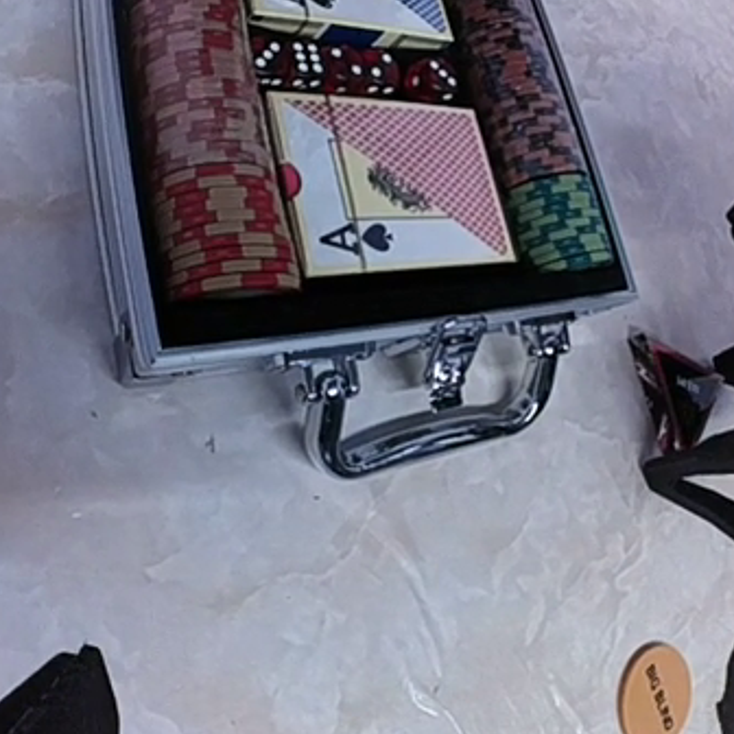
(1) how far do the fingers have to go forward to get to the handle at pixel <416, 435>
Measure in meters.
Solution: approximately 0.152 metres
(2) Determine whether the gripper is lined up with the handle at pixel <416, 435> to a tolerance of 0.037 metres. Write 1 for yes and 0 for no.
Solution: 0
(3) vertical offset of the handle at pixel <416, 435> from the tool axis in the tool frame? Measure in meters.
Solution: down by 0.063 metres
